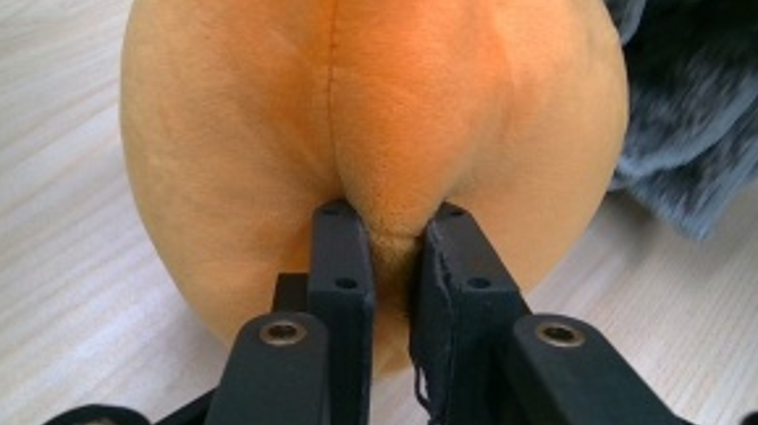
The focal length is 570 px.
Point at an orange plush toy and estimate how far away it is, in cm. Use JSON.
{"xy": [373, 61], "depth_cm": 8.2}
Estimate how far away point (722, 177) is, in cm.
17.6
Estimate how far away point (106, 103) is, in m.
0.220
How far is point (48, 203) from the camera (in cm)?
19.2
